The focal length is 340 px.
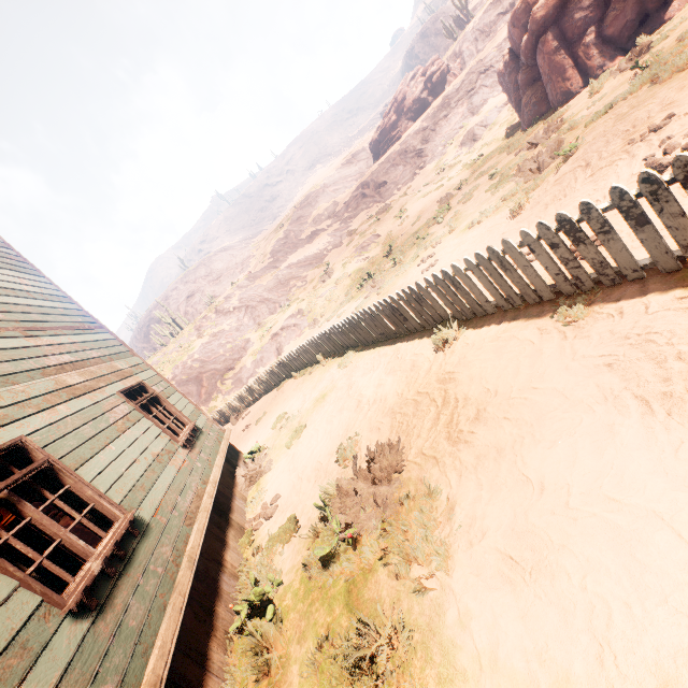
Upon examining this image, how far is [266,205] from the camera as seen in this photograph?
7688cm

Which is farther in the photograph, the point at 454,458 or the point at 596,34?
the point at 596,34

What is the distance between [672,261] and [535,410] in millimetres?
1868

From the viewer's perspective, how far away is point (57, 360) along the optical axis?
5.66 metres

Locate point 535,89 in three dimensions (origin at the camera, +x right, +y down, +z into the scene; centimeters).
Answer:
(954, -1263, 1709)

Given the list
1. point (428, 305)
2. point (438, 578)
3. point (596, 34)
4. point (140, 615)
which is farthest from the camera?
point (596, 34)

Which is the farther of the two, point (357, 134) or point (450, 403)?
point (357, 134)

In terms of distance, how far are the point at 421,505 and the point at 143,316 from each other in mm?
75824

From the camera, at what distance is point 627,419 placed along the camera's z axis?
2.50 meters

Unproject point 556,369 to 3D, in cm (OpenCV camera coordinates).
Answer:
(214, 25, 347)

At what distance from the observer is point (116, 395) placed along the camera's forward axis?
249 inches

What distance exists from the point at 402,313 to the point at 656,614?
19.3 feet

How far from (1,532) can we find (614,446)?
493 cm

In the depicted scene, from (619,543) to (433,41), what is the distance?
279ft

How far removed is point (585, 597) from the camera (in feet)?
6.34

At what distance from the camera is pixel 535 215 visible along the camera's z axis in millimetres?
7324

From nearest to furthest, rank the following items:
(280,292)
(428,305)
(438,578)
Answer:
(438,578)
(428,305)
(280,292)

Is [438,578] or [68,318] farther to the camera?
[68,318]

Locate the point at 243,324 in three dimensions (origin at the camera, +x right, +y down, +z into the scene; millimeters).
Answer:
(-8921, -1765, 30531)

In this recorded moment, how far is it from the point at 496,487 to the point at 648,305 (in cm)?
219

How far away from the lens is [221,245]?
73.9 meters

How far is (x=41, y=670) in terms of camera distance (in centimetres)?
236

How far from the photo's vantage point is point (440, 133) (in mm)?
36438
